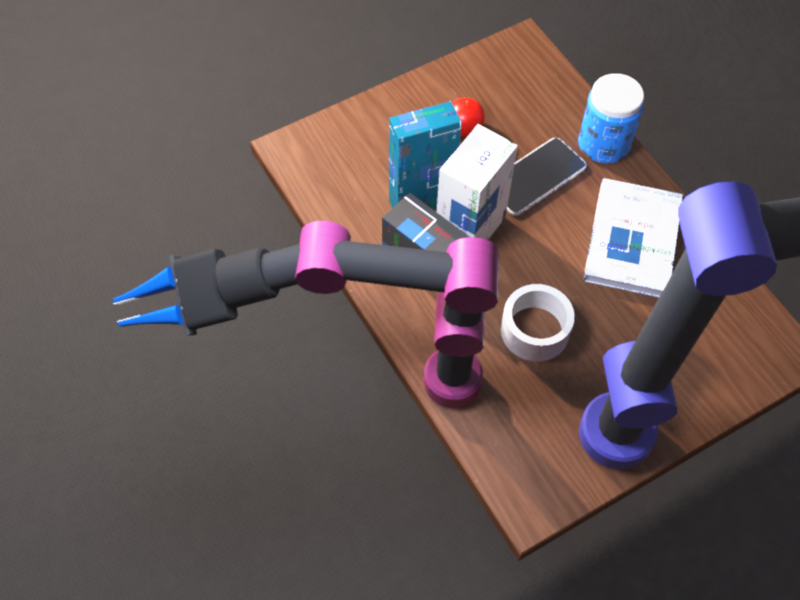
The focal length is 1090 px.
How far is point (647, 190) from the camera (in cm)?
162.0
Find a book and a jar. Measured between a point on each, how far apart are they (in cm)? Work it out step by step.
Book: at (633, 238), depth ≈ 157.7 cm
Jar: at (611, 118), depth ≈ 157.8 cm
Difference in the image plane ≈ 17.7 cm
Depth difference = 157.8 - 157.7 = 0.1 cm
Straight-line distance = √(difference in the image plane² + depth difference²) = √(17.7² + 0.1²) = 17.7 cm
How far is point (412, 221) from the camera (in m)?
1.518
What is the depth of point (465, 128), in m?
1.654
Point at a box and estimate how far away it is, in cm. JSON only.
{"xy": [477, 183], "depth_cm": 143.3}
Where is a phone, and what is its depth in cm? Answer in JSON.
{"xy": [542, 174], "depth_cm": 164.7}
